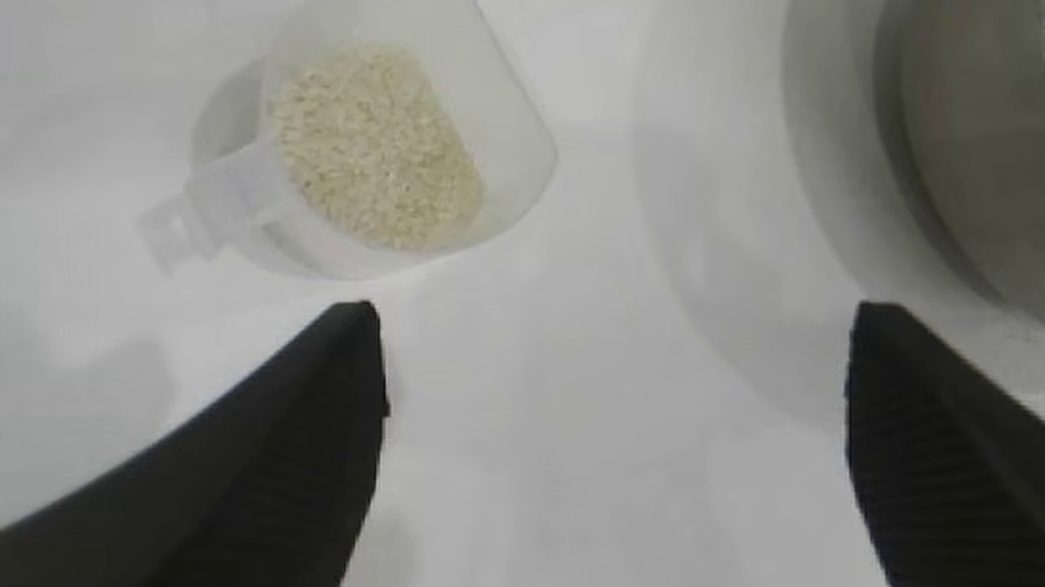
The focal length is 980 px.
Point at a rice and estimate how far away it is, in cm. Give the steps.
Location: (377, 158)
Opposite edges: (323, 62), (425, 248)
Size in pixels = sqrt((425 - 323)^2 + (248 - 62)^2) = 212 px
Real size: about 5.7 cm
Depth = focal length * real size / size in pixels = 980 * 5.7 / 212 = 26.3 cm
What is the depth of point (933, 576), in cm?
9.7
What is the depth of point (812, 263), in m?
0.364
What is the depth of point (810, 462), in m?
0.341
